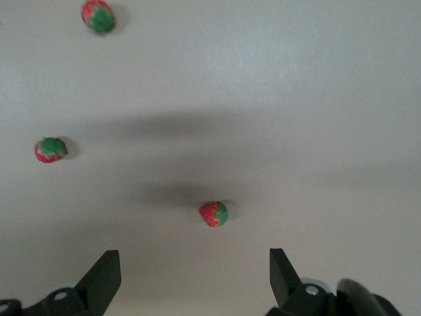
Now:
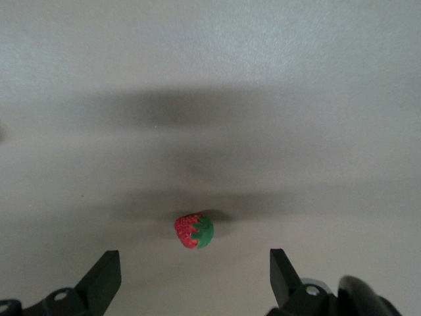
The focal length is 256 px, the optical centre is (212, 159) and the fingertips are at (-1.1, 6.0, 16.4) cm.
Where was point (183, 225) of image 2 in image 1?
[206, 209]
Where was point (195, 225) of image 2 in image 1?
[215, 209]
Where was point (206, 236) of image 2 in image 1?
[223, 216]
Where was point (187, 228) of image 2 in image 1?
[210, 211]
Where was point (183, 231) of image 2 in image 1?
[207, 213]
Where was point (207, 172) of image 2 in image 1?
[216, 170]
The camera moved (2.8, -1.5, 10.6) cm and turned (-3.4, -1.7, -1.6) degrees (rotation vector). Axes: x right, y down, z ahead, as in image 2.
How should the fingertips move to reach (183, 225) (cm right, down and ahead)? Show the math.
Same point in image 1: (206, 209)
Lens distortion: small
With the camera's turn undone = (206, 209) rotated by (3.4, 1.7, 1.6) degrees = (212, 193)
Shift in y = 193 − 225 = -32 px
Pixels from centre = 193 − 159 = 34 px
Depth = (focal length × move down − pixels from centre × move ahead) ÷ shift = (256 × (-1.5) − 34 × 10.6) ÷ (-32) = (-384 − 360.4) ÷ (-32) = -744.4 ÷ (-32) = 23.3 cm
Right of the camera = (x − centre x) × depth ÷ focal length = (183 − 212) × 23.3 ÷ 256 = -2.6 cm
Down from the camera = (y − centre y) × depth ÷ focal length = (225 − 159) × 23.3 ÷ 256 = 6.0 cm
Offset = (right, down, depth) − fingertips = (-2.6, 6.0, 23.3) − (-1.1, 6.0, 16.4) = (-1.5, 0.0, 6.9) cm
Between the fingers? no
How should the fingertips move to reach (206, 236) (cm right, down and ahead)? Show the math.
Same point in image 1: (223, 216)
Lens distortion: small
With the camera's turn undone = (223, 216) rotated by (3.4, 1.7, 1.6) degrees = (229, 201)
Shift in y = 201 − 236 = -35 px
Pixels from centre = 201 − 159 = 42 px
Depth = (focal length × move down − pixels from centre × move ahead) ÷ shift = (256 × (-1.5) − 42 × 10.6) ÷ (-35) = (-384 − 445.2) ÷ (-35) = -829.2 ÷ (-35) = 23.7 cm
Right of the camera = (x − centre x) × depth ÷ focal length = (206 − 212) × 23.7 ÷ 256 = -0.6 cm
Down from the camera = (y − centre y) × depth ÷ focal length = (236 − 159) × 23.7 ÷ 256 = 7.1 cm
Offset = (right, down, depth) − fingertips = (-0.6, 7.1, 23.7) − (-1.1, 6.0, 16.4) = (0.5, 1.1, 7.3) cm
Between the fingers? no
